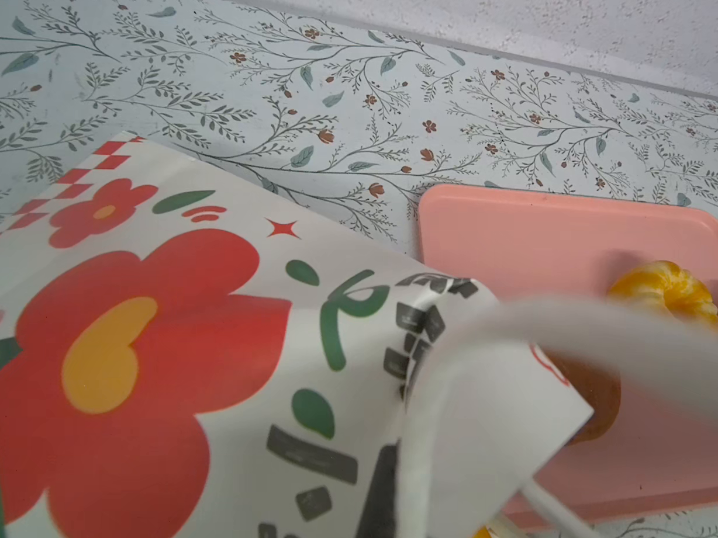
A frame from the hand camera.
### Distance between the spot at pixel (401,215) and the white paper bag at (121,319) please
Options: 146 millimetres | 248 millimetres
248 millimetres

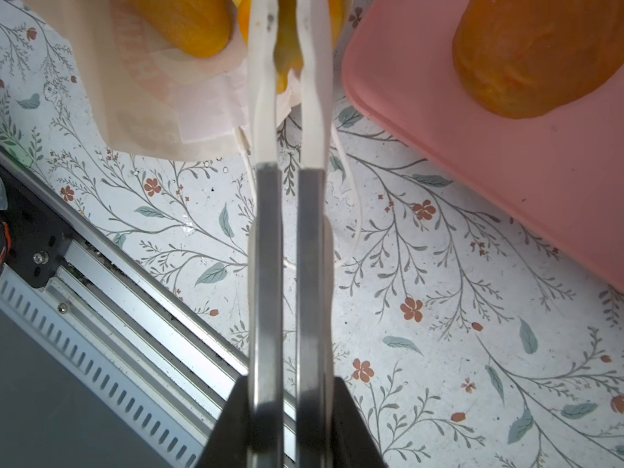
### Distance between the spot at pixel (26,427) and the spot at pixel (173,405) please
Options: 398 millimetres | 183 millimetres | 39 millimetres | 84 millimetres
183 millimetres

